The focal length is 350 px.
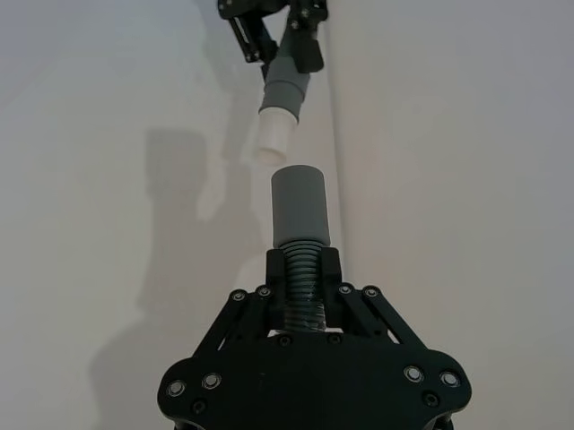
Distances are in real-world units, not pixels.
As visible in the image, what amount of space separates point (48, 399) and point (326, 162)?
1.140ft

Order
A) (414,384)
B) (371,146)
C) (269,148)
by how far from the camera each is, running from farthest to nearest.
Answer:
(371,146) > (269,148) > (414,384)

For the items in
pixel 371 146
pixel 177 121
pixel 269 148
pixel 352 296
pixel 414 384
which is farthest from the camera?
pixel 371 146

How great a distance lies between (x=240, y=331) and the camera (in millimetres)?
138

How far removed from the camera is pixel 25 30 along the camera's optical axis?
28.3 centimetres

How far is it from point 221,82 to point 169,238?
0.580 feet

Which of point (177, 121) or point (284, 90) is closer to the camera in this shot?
point (284, 90)

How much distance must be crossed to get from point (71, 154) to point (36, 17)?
0.397ft

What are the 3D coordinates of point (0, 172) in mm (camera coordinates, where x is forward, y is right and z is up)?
(252, -208, 31)

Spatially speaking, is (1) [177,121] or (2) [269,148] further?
(1) [177,121]

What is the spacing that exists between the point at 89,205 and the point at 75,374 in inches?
4.96

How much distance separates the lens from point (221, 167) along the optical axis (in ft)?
1.160

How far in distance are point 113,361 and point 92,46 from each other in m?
0.268

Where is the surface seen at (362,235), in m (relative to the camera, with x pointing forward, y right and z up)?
(0.451, 0.095, -0.026)

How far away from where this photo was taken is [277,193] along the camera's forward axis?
0.184 m

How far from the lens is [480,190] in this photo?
353mm

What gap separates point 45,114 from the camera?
276mm

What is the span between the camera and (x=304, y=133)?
42.9cm

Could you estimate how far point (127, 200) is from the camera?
297mm

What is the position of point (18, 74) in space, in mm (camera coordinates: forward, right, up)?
(272, -210, 109)

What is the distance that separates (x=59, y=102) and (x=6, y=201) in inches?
3.53

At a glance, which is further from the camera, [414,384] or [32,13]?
[32,13]

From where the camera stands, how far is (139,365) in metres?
0.275
